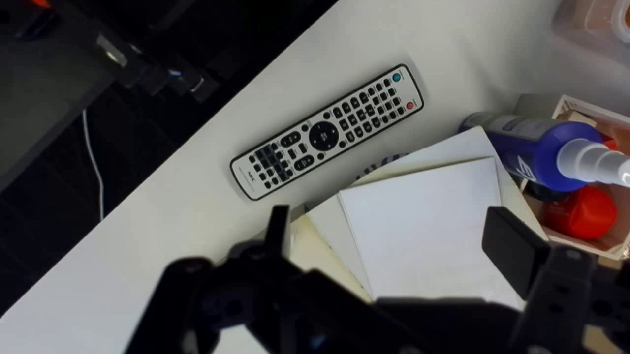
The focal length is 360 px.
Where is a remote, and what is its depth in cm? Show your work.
Location: (327, 132)
Opposite edges: (238, 183), (416, 83)
Size in the image = √((416 − 238)² + (183 − 83)²) = 204 px
Physical size ≈ 21.1 cm
Depth = focal length × physical size / size in the image = 360 × 21.1 / 204 = 37.2 cm
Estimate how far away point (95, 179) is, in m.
1.054
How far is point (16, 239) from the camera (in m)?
1.093
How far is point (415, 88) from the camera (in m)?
0.368
